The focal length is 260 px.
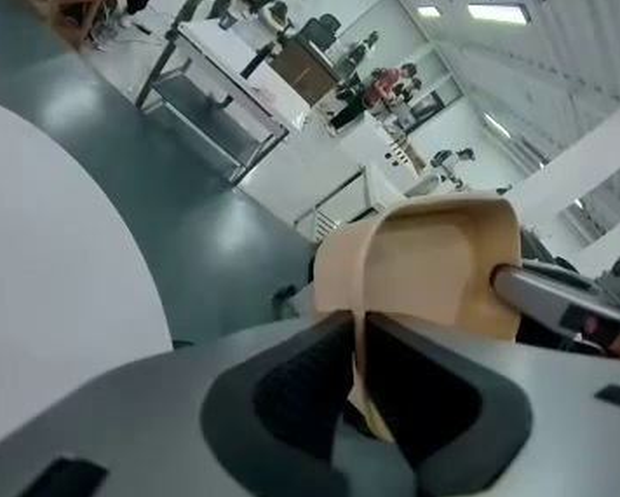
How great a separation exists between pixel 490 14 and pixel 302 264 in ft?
10.371

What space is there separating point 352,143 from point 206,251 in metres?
3.330

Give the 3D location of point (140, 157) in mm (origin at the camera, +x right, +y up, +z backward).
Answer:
(-735, 350, -1008)

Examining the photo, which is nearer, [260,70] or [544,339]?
[544,339]

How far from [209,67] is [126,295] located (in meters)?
1.067

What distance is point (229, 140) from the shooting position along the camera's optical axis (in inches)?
50.69

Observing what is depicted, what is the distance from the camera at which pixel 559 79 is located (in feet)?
5.650

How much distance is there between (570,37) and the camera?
3.801ft

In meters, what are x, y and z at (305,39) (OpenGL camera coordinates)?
(-0.142, 2.500, -2.576)

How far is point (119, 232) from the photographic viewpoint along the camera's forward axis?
0.257 metres

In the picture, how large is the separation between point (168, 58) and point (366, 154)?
133.39 inches

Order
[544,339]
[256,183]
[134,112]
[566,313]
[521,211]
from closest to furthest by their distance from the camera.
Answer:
[566,313]
[544,339]
[134,112]
[521,211]
[256,183]

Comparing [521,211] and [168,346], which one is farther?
[521,211]

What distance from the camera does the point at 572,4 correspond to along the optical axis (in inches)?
33.93

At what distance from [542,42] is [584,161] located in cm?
184.7

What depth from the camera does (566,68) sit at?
1511 mm

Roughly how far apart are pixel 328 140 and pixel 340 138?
352 millimetres

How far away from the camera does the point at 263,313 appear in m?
1.141

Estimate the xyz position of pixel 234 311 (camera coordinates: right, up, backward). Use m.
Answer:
(-0.297, -0.248, -1.052)

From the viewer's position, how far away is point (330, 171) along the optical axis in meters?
3.123

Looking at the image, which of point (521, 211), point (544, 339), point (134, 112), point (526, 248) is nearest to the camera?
point (544, 339)

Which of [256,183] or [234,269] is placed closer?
[234,269]

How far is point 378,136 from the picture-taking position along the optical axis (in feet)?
11.992
